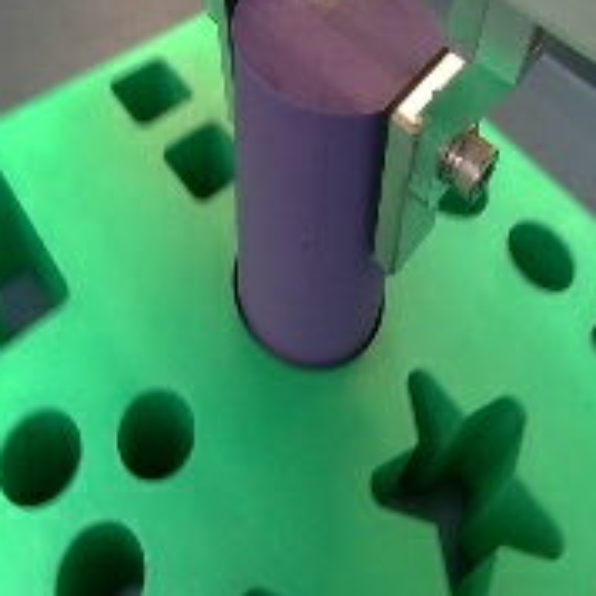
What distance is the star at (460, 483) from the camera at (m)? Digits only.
0.205
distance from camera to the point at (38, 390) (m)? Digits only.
0.151
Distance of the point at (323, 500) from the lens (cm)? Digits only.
14.6
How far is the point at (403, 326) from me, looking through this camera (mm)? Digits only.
177
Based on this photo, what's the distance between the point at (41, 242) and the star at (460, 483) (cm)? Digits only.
16.9
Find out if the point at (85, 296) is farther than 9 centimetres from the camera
yes
